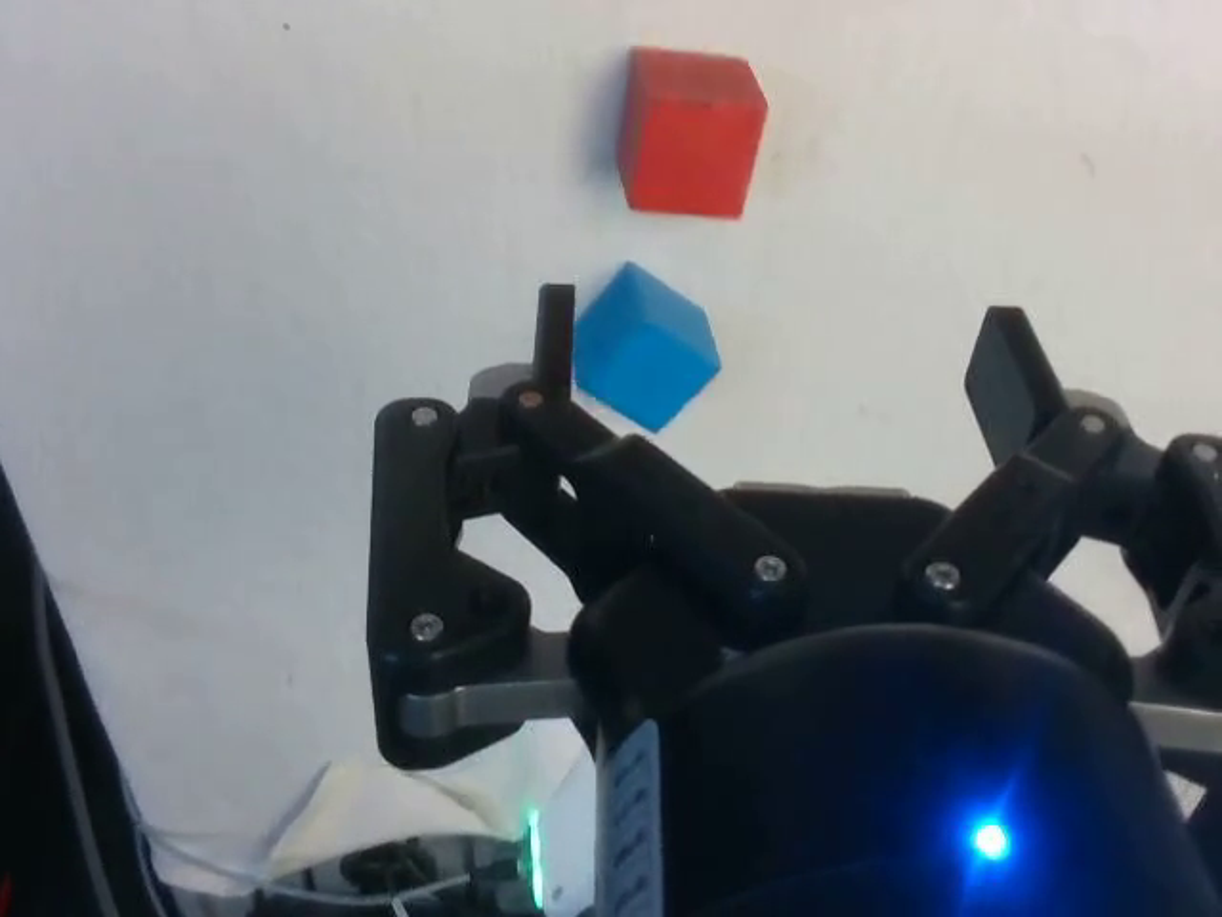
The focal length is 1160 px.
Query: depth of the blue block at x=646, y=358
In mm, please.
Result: 530 millimetres or so.
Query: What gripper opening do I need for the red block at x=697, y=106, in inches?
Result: Around 2 inches across.
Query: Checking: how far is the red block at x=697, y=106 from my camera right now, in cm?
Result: 45 centimetres, roughly.
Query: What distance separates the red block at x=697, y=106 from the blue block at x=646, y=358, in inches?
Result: ~5 inches
